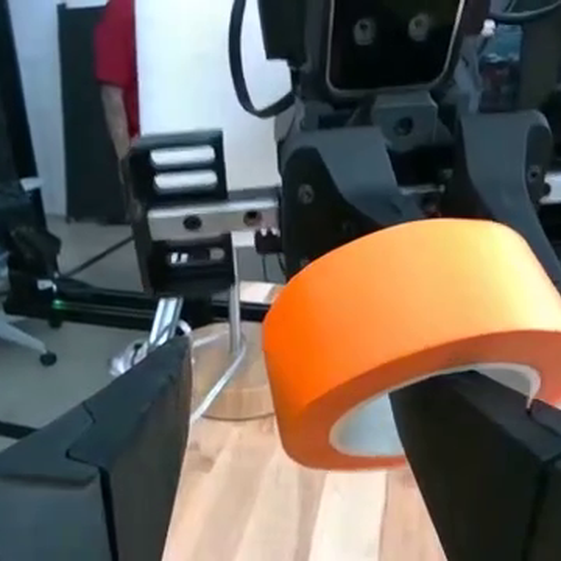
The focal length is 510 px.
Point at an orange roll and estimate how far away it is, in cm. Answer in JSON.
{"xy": [430, 301], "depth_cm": 8.0}
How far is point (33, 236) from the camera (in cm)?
62.8
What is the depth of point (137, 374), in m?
0.09
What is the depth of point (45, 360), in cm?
214.5
